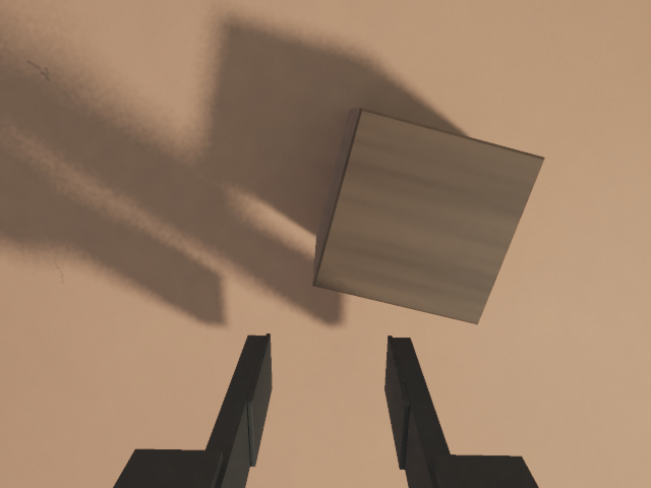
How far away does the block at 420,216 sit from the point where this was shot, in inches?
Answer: approximately 3.2 in
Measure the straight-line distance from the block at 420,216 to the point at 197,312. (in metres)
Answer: approximately 0.078 m
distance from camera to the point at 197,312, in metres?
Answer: approximately 0.128 m
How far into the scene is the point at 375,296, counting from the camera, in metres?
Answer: approximately 0.087 m
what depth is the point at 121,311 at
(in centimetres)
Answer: approximately 12.8 cm
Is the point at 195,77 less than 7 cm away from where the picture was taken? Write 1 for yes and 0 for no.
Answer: 0
